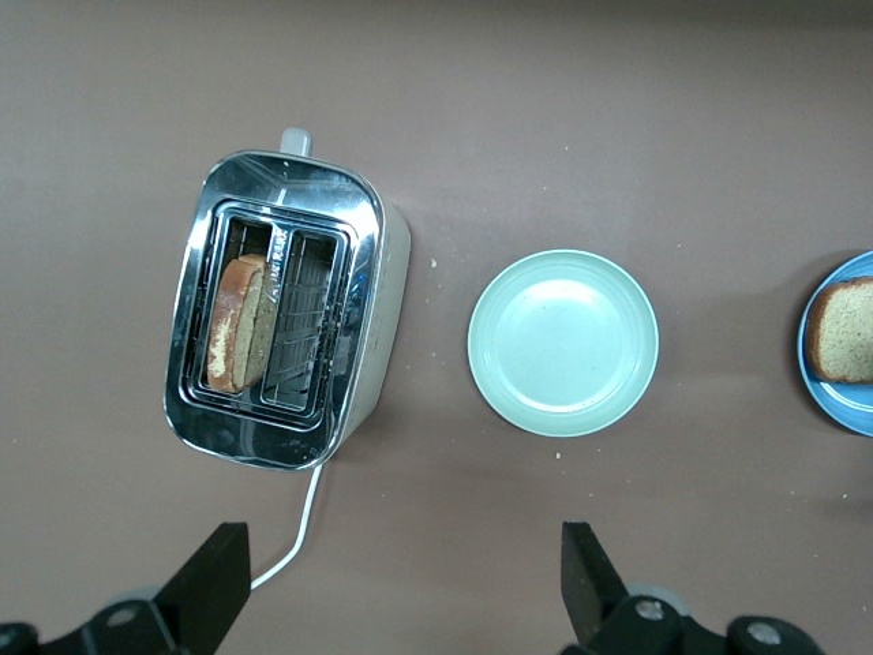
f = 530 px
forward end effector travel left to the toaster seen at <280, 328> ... 27.4 cm.
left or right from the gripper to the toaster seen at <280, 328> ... Left.
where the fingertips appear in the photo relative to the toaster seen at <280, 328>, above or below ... Below.
